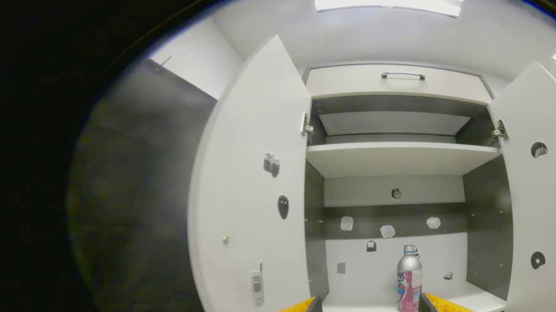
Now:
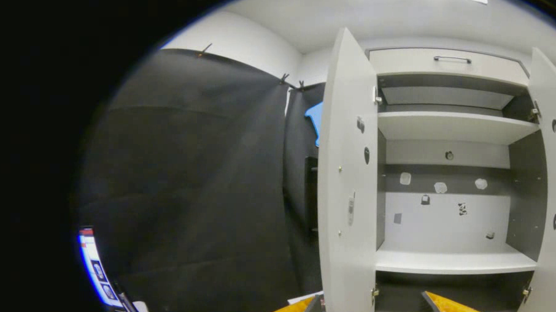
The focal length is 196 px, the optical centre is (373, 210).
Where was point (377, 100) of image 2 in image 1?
[307, 129]
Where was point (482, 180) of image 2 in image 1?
[435, 218]
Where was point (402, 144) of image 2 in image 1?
[342, 182]
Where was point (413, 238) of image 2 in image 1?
[361, 288]
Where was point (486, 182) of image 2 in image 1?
[440, 221]
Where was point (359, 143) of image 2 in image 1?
[269, 192]
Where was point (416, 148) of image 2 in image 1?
[357, 186]
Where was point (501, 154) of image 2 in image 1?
[455, 187]
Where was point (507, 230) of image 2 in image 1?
[467, 268]
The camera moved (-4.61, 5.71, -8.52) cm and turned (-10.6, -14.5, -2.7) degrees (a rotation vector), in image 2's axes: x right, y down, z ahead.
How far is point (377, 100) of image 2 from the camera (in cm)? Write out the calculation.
Match in image 1: (307, 129)
Lens distortion: too large to triangulate
Depth ≈ 42.1 cm
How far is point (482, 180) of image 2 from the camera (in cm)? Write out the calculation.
Match in image 1: (435, 218)
Lens distortion: too large to triangulate
Depth ≈ 64.0 cm
